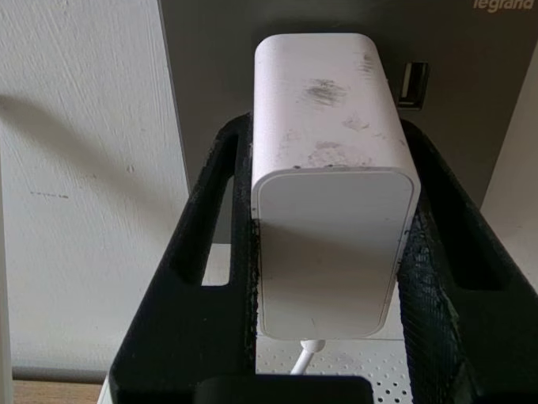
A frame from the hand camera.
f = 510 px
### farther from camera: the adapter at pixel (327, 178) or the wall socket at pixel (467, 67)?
Of the two, the adapter at pixel (327, 178) and the wall socket at pixel (467, 67), the farther is the wall socket.

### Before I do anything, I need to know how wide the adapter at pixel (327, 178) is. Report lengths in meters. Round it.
The true width of the adapter at pixel (327, 178) is 0.03 meters.

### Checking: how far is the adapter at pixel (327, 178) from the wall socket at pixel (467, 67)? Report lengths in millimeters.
The direct distance between the adapter at pixel (327, 178) and the wall socket at pixel (467, 67) works out to 57 millimeters.

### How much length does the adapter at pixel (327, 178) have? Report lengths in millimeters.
In real life, the adapter at pixel (327, 178) is about 70 millimeters long.

